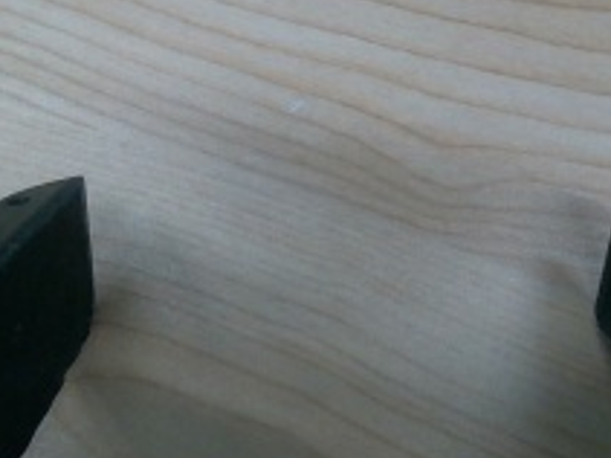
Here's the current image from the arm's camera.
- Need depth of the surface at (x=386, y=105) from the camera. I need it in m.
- The surface at (x=386, y=105) sits about 0.118 m away.
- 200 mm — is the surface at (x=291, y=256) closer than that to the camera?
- Yes.
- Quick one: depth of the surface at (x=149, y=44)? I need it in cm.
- About 12.2 cm from the camera.
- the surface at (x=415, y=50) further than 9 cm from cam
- Yes.
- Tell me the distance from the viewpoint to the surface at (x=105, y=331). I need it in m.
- Close to 0.100 m.
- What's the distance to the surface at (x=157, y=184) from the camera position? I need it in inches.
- I'd say 4.3 in.
